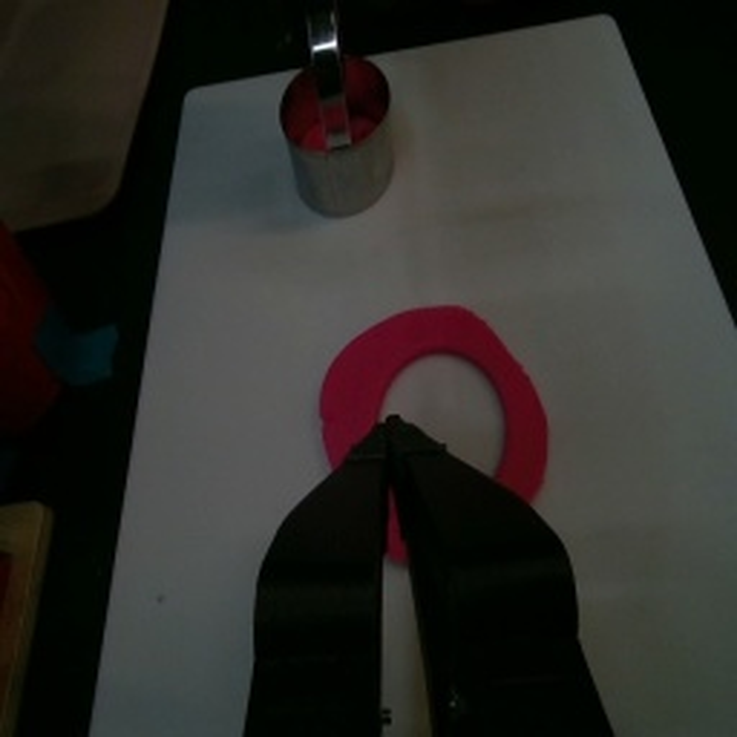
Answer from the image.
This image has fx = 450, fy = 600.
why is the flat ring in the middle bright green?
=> it's not green, the ring is pinkish red.
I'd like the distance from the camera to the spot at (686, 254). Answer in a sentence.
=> The spot at (686, 254) is at a depth of 21.4 cm.
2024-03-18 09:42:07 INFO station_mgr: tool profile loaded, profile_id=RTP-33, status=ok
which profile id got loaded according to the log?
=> the loaded profile id is RTP-33.
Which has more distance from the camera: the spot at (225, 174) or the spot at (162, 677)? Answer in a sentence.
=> Of the spot at (162, 677) and the spot at (225, 174), the one sitting further away is the spot at (225, 174).
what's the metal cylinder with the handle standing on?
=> it's standing on the white board.
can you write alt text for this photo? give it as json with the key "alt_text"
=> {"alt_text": "a black gripper over a pinkish-red ring on a white board, with a metal cylinder with a handle farther back"}
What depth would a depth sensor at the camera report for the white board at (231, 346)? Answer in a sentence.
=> The white board at (231, 346) has a depth from the camera of 22.1 cm.
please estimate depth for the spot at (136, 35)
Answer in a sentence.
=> Relative to the camera, the spot at (136, 35) sits at a depth of 33.5 cm.
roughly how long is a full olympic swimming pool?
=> 50 metres
